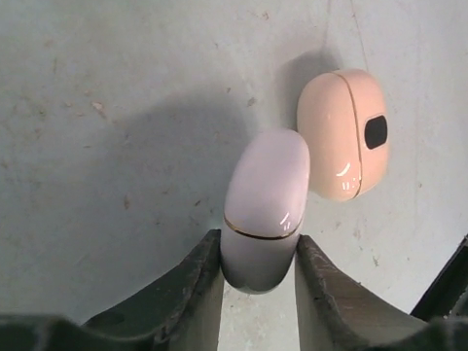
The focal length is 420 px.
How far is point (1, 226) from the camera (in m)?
0.11
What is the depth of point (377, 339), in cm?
6.1
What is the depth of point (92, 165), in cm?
12.1
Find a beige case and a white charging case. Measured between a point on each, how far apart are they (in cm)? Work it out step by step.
Beige case: at (340, 99), depth ≈ 16.0 cm
White charging case: at (266, 198), depth ≈ 11.2 cm
Gap across the image ≈ 4.7 cm
Depth gap = 16.0 − 11.2 = 4.8 cm
Distance = √(gap across the image² + depth gap²) = √(4.7² + 4.8²) = 6.7 cm
